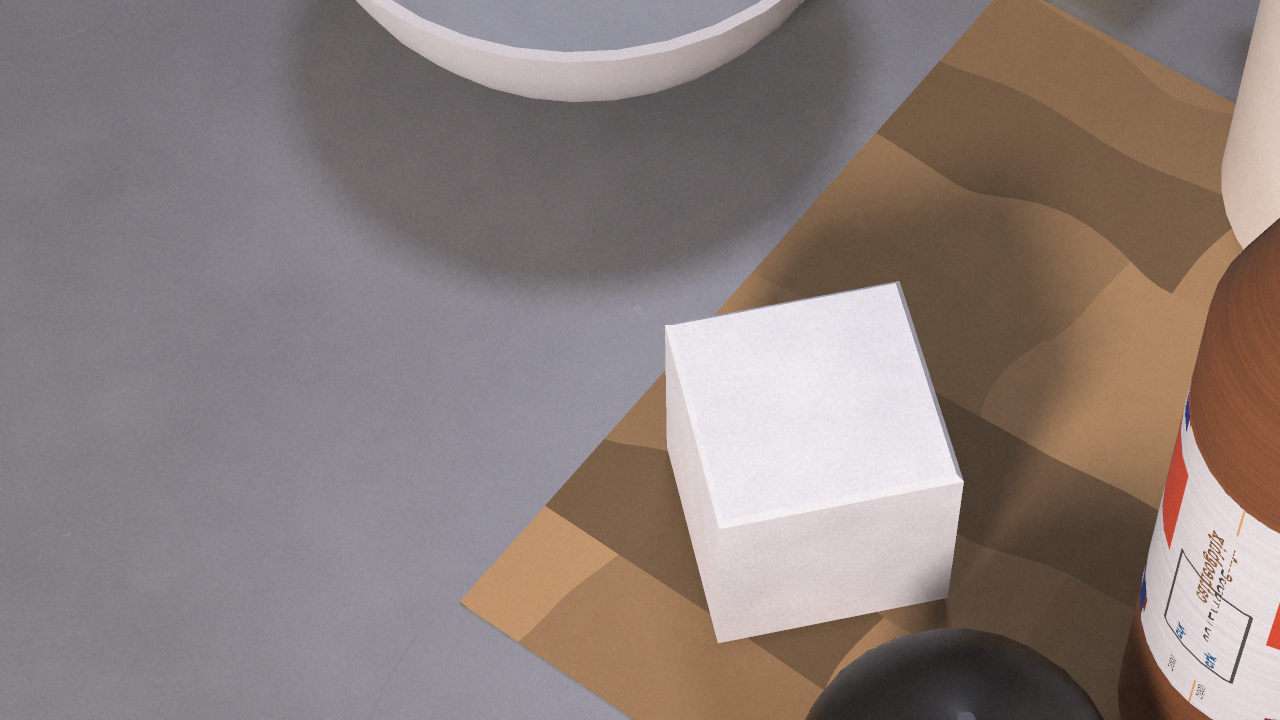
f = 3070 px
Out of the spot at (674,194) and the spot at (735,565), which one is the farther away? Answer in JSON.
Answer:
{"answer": "spot at (674,194)"}
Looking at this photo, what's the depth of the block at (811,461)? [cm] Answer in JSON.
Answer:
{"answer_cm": 63.4}
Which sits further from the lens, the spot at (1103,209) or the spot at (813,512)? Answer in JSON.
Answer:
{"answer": "spot at (1103,209)"}
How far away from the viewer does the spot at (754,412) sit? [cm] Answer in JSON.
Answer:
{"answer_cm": 64.1}
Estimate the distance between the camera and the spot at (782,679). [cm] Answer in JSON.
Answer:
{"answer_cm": 66.4}
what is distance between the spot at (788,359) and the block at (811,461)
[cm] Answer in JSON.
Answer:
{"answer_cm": 2.6}
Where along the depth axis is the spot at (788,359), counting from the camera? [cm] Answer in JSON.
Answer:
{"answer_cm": 64.8}
